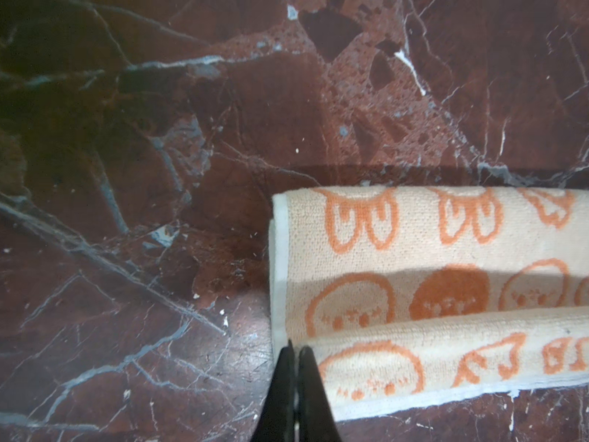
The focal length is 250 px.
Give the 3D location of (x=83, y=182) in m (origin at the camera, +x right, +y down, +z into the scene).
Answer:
(-0.097, -0.017, 0.115)

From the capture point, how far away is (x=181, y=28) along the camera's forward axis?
0.115 metres

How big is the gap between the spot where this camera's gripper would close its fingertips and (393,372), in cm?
5.4

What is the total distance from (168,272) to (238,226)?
4.1cm

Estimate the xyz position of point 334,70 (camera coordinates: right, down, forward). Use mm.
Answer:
(21, -73, 129)

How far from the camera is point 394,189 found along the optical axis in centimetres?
12.4

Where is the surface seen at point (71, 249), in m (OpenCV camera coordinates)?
(-0.104, 0.013, 0.117)

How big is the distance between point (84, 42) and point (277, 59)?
8.4 centimetres

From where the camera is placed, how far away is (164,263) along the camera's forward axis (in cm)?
12.5

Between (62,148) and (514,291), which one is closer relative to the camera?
(62,148)

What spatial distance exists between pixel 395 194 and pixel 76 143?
150 millimetres

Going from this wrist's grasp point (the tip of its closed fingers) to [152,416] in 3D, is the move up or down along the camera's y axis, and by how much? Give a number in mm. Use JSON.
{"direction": "down", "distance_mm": 46}

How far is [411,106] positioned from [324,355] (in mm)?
130

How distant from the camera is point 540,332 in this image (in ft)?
0.404

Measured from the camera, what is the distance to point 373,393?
118mm

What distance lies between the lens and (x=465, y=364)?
0.123 meters

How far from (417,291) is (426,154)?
7.3cm

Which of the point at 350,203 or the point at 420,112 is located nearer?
the point at 350,203

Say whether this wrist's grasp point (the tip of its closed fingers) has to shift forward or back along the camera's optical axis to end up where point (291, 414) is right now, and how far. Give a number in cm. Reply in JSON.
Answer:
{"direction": "back", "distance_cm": 3.1}

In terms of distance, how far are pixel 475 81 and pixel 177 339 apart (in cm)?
21.5

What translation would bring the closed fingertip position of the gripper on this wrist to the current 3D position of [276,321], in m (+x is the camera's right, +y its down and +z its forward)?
(-0.009, -0.004, 0.028)

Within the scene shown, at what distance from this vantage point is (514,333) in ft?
0.397

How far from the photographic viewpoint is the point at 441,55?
0.139 meters

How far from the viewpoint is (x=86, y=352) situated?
0.123 meters

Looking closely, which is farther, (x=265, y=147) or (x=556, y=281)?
(x=556, y=281)
